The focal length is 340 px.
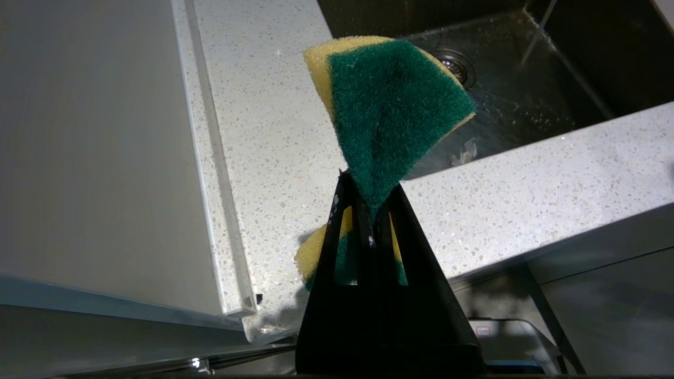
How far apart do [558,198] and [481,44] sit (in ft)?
1.51

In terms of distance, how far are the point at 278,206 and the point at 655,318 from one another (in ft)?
2.55

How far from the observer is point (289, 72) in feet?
1.16

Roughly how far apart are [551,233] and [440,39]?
0.50 m

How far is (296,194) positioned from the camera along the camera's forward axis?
302 millimetres

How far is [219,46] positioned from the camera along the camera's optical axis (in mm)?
360

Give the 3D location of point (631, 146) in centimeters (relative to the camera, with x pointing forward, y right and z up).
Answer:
(32.4, 28.0, 4.8)

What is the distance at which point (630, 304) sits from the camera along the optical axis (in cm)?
69.6

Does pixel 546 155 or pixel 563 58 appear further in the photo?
pixel 563 58

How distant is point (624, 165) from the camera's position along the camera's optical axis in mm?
316

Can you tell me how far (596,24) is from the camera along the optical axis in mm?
547

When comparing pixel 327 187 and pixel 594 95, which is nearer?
pixel 327 187

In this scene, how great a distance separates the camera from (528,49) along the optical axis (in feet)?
2.11

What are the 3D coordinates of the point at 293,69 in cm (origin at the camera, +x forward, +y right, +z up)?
(35.4, -4.4, 13.1)

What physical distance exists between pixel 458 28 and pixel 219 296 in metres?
0.66

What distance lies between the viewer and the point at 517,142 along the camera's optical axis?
57.4 centimetres

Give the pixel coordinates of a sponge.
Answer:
(389, 111)

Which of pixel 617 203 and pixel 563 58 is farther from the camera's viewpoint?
pixel 563 58
